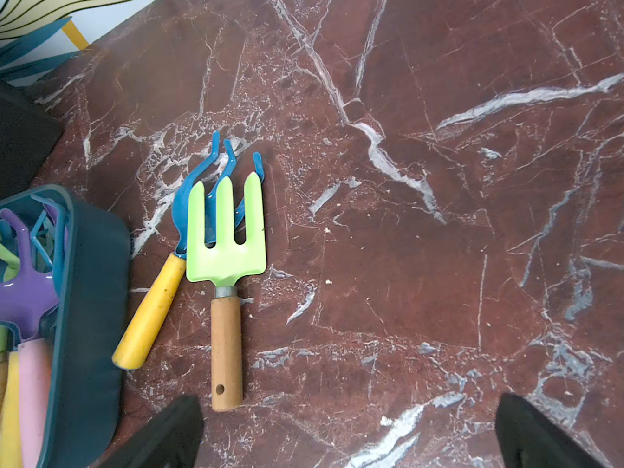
> State which way the yellow handle at column 146, row 324 must move sideways for it to be horizontally centred in the photo.
right
> Does the claw lie to the left of the green hand fork at column 232, row 261 here? Return a boolean.
False
